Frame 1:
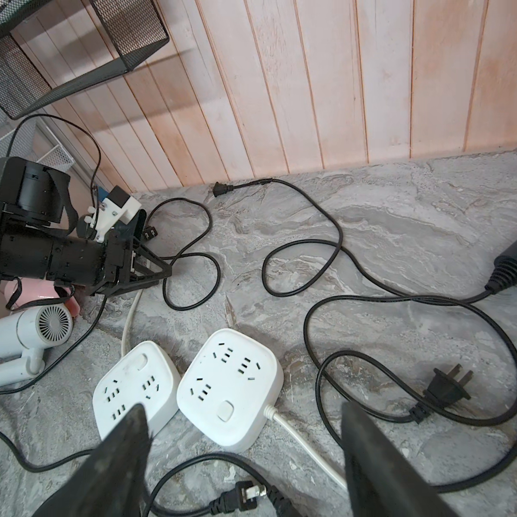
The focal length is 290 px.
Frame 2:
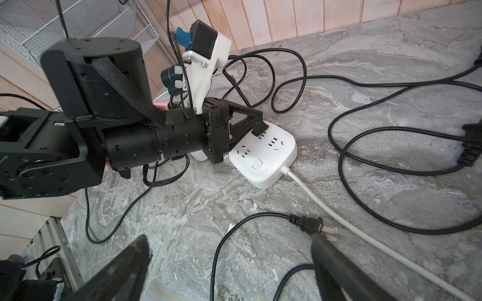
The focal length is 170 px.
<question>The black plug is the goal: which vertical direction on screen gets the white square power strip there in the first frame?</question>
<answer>down</answer>
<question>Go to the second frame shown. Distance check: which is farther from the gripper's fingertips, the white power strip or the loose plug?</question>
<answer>the white power strip</answer>
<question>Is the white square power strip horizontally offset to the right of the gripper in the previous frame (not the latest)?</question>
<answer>nope</answer>
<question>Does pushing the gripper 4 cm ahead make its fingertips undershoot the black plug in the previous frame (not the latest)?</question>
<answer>yep</answer>
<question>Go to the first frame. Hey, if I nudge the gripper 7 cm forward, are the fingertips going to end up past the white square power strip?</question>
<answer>nope</answer>
